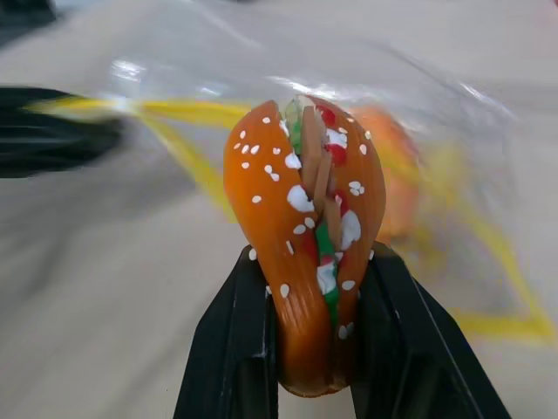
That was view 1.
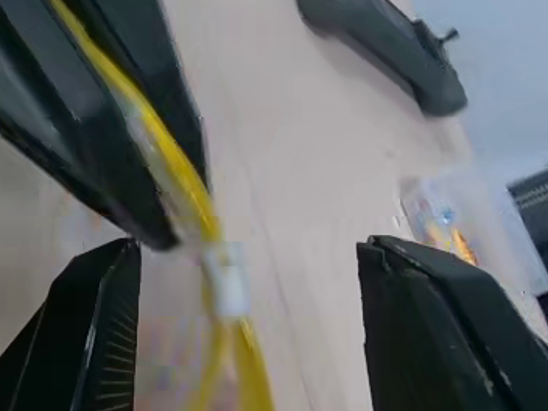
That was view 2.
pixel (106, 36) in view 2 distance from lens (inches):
3.8
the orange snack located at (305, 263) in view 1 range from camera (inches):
2.5
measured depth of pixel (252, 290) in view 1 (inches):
2.6
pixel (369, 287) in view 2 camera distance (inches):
3.8
